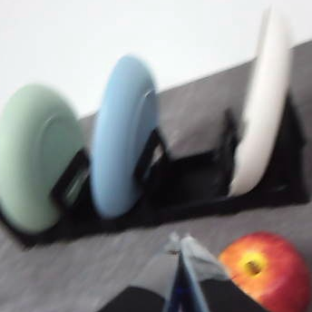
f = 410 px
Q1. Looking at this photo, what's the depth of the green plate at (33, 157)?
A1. 48.0 cm

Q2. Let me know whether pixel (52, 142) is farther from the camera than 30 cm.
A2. yes

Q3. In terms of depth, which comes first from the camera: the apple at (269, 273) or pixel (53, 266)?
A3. the apple at (269, 273)

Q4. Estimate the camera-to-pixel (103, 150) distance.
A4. 40.3 cm

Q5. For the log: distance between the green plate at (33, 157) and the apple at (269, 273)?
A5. 30.4 cm

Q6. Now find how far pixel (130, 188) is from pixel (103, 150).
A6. 7.4 cm

